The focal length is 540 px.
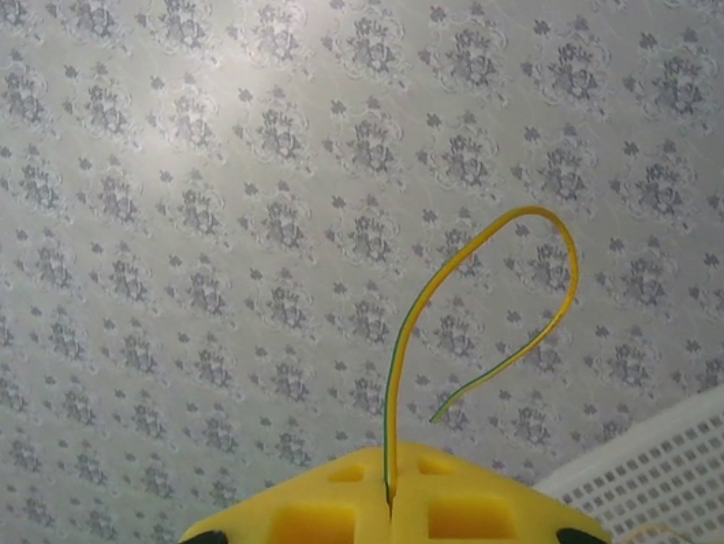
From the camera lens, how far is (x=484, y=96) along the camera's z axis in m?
0.460

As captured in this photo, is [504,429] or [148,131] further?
[504,429]

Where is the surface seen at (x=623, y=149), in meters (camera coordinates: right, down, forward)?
(0.229, -0.107, 0.454)

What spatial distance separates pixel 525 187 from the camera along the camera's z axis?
478 mm

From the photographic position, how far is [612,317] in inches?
19.78

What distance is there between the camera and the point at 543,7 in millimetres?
431

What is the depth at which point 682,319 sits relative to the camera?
492mm

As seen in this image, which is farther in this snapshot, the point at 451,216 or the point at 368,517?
the point at 451,216

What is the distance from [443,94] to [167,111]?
0.260m

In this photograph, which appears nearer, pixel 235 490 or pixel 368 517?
pixel 368 517

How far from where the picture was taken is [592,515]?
0.441 m

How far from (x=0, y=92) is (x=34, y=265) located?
0.586 feet

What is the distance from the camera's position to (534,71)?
447 mm

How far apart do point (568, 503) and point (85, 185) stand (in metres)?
0.548

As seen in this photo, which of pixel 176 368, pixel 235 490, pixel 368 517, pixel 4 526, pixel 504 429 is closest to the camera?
pixel 368 517

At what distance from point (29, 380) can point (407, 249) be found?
0.477m

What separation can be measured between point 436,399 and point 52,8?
0.528 meters

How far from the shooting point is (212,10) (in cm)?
47.5

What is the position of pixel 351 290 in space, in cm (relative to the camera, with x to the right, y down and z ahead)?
(-1.0, 1.8, 53.7)

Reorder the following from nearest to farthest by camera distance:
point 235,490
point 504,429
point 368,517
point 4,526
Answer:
point 368,517 → point 504,429 → point 235,490 → point 4,526

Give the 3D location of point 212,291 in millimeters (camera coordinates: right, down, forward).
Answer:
(-155, 21, 563)

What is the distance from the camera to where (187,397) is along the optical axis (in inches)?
24.01

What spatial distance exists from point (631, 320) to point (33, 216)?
0.617 meters
